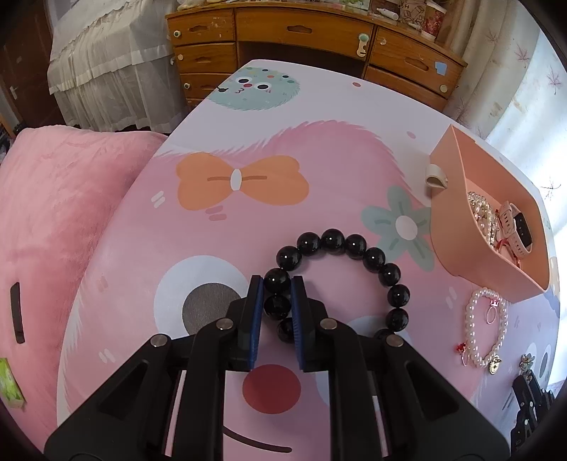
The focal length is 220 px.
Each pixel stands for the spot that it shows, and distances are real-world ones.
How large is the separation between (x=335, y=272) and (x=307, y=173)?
3.16 inches

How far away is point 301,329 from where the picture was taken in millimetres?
71

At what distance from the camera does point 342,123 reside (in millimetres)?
202

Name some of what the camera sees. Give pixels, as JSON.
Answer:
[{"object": "pink cushion", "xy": [53, 220]}, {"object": "black bead bracelet", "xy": [368, 257]}]

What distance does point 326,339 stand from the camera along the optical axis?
0.068 meters

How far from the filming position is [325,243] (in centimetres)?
13.5

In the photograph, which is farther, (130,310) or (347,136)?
(347,136)

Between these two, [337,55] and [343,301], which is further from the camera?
[337,55]

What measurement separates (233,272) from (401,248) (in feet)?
0.393

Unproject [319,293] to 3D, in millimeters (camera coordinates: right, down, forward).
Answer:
(25, 44, 128)

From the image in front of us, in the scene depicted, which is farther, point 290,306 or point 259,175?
point 259,175

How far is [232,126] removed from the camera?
19.5 centimetres

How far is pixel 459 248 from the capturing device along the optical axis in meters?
0.115

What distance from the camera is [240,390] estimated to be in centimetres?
9.9

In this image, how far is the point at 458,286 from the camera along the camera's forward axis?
126 mm

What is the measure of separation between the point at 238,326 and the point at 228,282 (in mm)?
60

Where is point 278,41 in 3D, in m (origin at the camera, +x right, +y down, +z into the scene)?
(-0.002, -0.645, 0.580)

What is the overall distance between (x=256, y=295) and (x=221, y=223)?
7.0 centimetres
